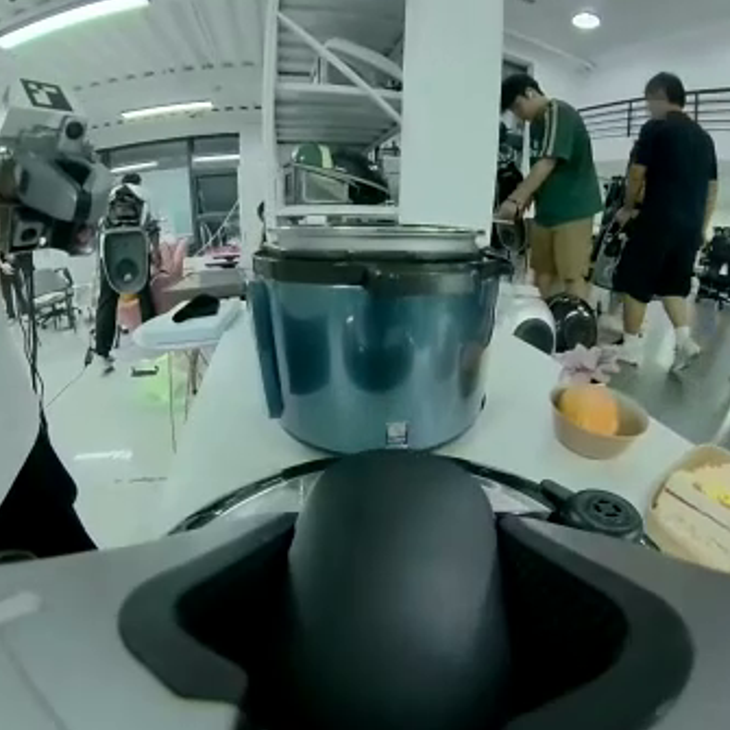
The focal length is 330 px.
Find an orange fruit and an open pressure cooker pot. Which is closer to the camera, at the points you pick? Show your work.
Orange fruit: at (591, 408), depth ≈ 33.0 cm
Open pressure cooker pot: at (373, 338), depth ≈ 24.5 cm
Compare the depths: 24.5 < 33.0
Closer: open pressure cooker pot
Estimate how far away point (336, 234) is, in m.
0.232
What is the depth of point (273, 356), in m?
0.279
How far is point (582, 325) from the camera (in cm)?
138.7
